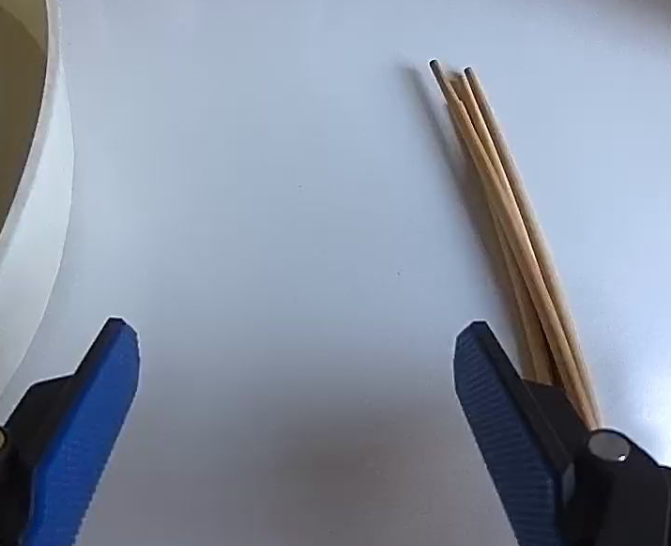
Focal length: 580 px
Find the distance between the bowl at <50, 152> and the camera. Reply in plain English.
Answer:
The distance from the camera to the bowl at <50, 152> is 15.1 cm.
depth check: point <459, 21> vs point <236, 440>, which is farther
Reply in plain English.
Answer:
Looking at point <459, 21> and point <236, 440>, the one further back is point <459, 21>.
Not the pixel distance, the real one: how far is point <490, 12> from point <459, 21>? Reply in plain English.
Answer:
The estimated distance from point <459, 21> to point <490, 12> is 2.2 cm.
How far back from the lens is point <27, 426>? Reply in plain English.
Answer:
Point <27, 426> is at a depth of 8.1 cm.
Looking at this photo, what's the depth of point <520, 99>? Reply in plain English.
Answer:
The range from the camera to point <520, 99> is 27.1 cm.
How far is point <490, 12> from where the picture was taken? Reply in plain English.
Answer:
Looking through the camera, point <490, 12> is about 29.0 cm away.
